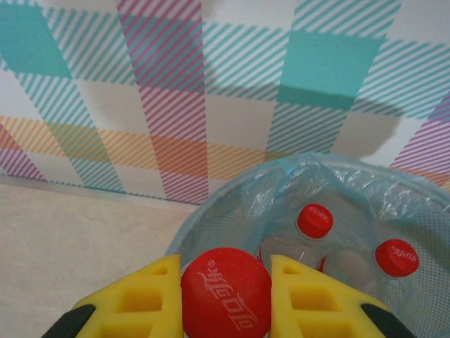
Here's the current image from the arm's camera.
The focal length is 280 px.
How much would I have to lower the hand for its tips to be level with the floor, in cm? 37.3 cm
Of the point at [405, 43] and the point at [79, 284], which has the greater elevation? the point at [405, 43]
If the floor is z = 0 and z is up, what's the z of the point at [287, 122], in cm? 22.6 cm
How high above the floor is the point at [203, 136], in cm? 17.9 cm
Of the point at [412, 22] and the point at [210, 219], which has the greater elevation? the point at [412, 22]
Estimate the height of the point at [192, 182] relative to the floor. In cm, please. 6.1 cm
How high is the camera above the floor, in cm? 46.8 cm
